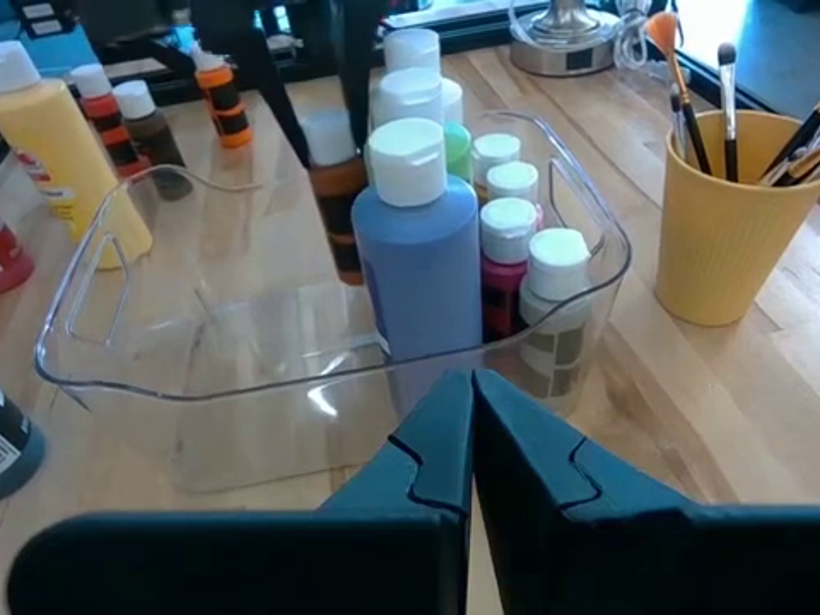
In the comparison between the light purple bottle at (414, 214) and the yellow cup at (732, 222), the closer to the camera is the light purple bottle.
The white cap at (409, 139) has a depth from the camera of 195 mm.
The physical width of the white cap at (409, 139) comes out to 26 mm.
